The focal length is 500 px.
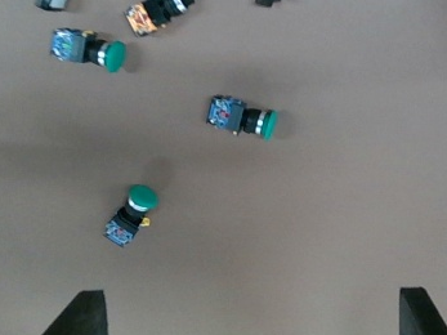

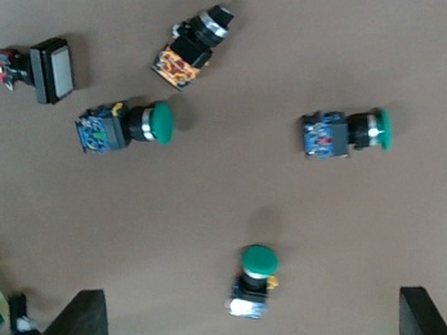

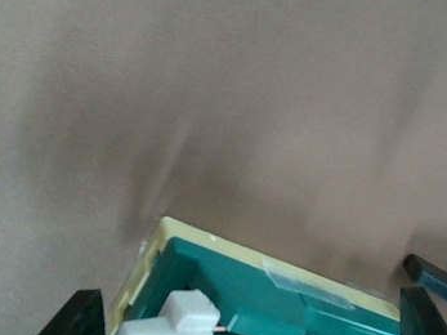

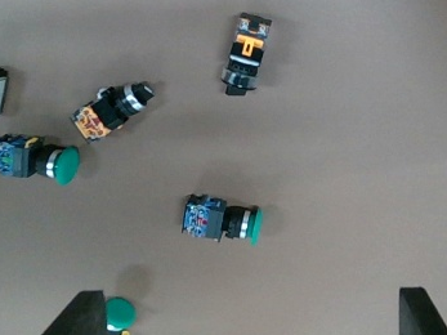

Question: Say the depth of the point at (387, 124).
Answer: 486 mm

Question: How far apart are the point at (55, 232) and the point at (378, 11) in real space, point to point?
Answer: 412 mm

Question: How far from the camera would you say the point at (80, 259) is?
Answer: 589 mm

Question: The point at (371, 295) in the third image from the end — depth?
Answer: 567 mm

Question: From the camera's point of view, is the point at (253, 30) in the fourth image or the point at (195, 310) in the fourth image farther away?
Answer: the point at (195, 310) in the fourth image

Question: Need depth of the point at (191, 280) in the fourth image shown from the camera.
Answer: 583 mm

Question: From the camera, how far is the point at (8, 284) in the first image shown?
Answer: 757 mm

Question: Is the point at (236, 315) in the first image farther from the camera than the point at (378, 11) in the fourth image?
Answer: yep

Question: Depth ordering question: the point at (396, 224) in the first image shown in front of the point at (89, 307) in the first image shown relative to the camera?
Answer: nope

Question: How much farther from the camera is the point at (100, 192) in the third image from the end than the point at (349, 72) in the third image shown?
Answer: 332 mm

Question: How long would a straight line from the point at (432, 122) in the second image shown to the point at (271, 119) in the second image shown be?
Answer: 154 mm

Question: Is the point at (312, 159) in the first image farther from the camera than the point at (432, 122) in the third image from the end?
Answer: yep

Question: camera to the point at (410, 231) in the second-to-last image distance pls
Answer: 221 mm

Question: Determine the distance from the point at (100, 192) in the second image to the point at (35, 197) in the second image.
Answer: 67 mm

